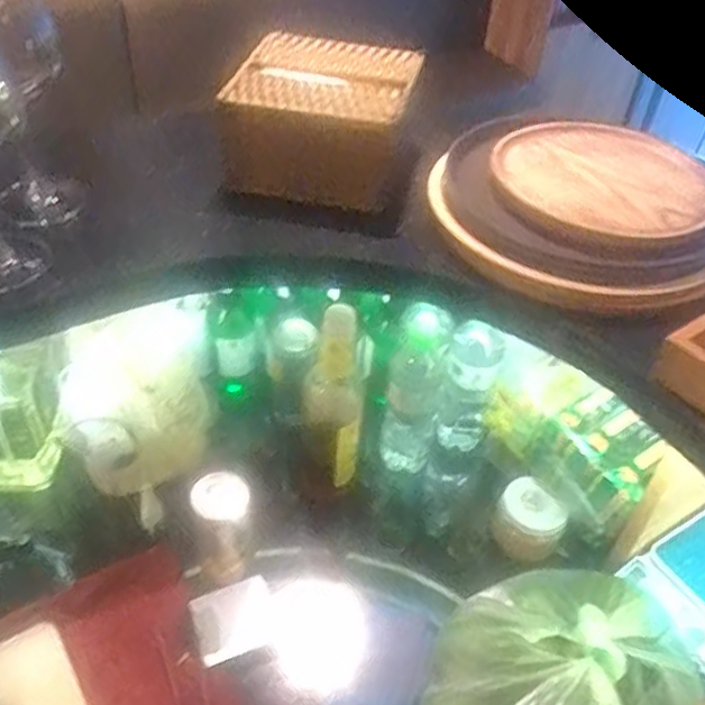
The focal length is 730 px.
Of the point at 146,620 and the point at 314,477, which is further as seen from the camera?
the point at 314,477

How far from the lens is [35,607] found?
0.740 metres

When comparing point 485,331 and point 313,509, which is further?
point 313,509

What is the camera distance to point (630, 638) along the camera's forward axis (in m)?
0.634

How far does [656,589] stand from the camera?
29.51 inches

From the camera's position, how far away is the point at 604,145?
28.76 inches

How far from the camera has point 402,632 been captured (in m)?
0.698

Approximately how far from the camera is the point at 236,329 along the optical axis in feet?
2.965

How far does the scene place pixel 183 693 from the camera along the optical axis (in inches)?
27.16

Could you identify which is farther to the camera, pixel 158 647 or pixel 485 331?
pixel 485 331

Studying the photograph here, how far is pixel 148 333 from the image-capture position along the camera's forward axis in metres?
0.875

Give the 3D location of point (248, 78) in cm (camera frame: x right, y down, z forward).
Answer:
(-9.7, -25.7, 68.5)

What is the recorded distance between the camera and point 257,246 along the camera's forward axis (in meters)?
0.719

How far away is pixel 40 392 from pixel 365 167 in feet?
1.464

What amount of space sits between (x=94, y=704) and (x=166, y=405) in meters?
0.322

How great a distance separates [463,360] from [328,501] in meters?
0.251

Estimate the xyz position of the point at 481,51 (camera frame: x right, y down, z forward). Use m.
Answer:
(0.425, -0.996, 2.412)

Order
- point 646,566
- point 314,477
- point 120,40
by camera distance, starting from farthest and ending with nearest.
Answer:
point 120,40, point 314,477, point 646,566

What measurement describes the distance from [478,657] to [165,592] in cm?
32.1

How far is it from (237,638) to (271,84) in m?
0.533

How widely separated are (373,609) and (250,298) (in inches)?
15.14

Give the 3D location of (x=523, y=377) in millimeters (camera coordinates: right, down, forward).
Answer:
(192, 28, 818)

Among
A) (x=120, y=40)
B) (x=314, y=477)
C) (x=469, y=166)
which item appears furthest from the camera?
(x=120, y=40)
